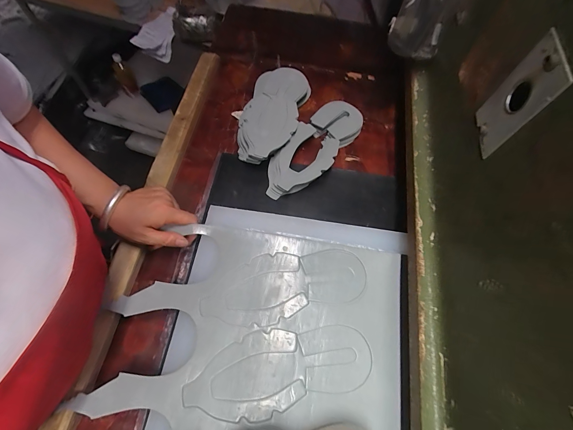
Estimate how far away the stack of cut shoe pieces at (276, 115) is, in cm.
50.1
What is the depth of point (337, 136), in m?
0.477
